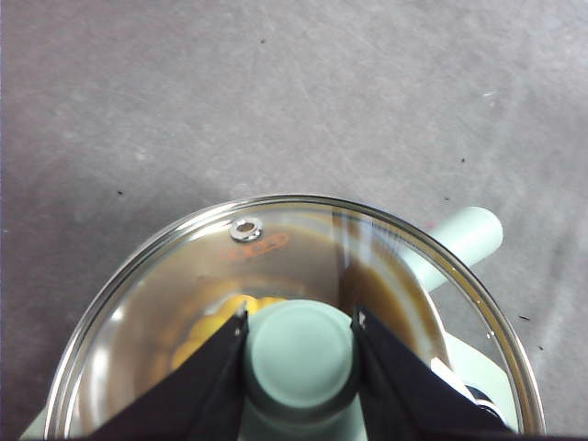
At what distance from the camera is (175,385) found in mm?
82

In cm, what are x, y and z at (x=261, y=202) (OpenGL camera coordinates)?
(-1.7, 0.8, -17.4)

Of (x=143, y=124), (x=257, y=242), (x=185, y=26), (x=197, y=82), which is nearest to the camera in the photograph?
(x=257, y=242)

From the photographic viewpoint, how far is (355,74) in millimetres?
453

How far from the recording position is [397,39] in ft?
1.602

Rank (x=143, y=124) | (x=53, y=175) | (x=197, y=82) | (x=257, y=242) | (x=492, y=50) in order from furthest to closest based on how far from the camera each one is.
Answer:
(x=492, y=50) > (x=197, y=82) > (x=143, y=124) > (x=53, y=175) > (x=257, y=242)

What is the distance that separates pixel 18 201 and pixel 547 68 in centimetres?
58.0

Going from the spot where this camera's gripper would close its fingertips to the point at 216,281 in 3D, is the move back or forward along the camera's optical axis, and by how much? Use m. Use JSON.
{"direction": "forward", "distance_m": 0.038}

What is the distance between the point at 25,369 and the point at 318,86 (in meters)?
0.352

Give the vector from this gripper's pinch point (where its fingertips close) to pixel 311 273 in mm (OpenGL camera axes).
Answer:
(3, 9, -44)

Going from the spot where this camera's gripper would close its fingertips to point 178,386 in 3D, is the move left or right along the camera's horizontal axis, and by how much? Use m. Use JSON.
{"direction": "left", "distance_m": 0.025}

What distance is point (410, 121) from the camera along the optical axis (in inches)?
17.23

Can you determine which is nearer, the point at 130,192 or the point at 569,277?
the point at 130,192

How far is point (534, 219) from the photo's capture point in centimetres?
41.1

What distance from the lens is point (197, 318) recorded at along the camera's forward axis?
156 mm

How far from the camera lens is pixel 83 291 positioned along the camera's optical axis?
0.311m

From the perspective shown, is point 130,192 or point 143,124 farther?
point 143,124

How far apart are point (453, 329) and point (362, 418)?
0.878 feet

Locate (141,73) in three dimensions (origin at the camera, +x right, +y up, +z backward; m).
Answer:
(-0.154, 0.143, -0.405)

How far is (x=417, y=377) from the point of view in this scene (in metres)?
0.083

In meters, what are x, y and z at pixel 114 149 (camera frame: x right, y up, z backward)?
(-0.163, 0.062, -0.365)

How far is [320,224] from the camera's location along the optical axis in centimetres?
17.3

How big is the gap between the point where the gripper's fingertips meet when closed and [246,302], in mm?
36

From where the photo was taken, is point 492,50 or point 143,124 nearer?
point 143,124

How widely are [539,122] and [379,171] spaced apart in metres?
0.210

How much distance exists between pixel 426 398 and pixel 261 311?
0.168 ft

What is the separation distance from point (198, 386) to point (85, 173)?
1.056ft
